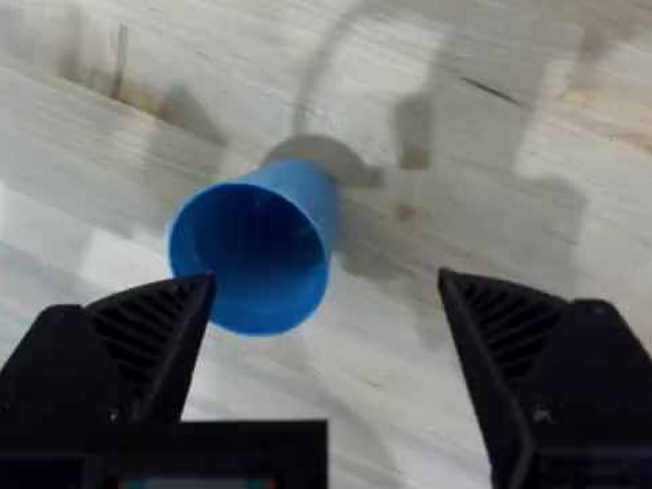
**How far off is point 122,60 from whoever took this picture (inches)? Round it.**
~12 inches.

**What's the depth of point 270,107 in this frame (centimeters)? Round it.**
~30 centimeters.

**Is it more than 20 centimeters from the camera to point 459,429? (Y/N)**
Y.

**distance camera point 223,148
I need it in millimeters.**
~317 millimeters.

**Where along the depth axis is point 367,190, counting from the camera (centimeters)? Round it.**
~31 centimeters.

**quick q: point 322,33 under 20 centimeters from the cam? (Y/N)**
N.

